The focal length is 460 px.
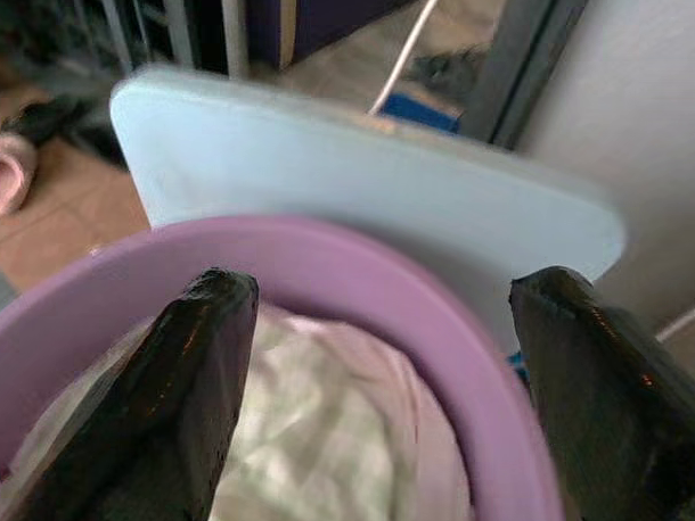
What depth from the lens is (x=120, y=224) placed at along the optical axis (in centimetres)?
96.4

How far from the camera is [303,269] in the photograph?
0.313m

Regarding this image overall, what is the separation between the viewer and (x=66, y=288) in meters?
0.274

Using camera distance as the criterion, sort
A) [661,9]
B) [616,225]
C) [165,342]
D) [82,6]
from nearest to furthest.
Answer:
[165,342] → [616,225] → [661,9] → [82,6]

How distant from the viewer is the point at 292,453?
0.247 meters

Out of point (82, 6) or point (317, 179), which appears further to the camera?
point (82, 6)

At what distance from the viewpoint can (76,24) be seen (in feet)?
3.676

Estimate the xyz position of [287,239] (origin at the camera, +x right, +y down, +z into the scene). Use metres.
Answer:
(-0.038, -0.014, 0.298)

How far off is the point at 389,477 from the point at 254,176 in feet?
0.663

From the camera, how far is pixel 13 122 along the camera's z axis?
1.041 metres

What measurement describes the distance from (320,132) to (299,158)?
2.5 cm

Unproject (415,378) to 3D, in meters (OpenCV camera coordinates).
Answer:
(0.042, 0.073, 0.288)

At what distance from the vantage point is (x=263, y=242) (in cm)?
30.0

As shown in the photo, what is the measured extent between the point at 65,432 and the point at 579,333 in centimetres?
7.7

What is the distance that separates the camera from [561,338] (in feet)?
0.270

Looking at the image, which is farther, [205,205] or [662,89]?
[662,89]

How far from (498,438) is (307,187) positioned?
18.7 centimetres

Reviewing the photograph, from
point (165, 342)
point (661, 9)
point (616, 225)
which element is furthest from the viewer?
point (661, 9)

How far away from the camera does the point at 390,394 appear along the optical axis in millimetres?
275

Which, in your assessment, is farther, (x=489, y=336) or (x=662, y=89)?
(x=662, y=89)

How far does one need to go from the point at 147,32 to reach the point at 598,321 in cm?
117.5

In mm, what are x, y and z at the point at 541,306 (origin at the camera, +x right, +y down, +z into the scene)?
(37, 9, 89)

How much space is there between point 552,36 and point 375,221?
0.361 metres
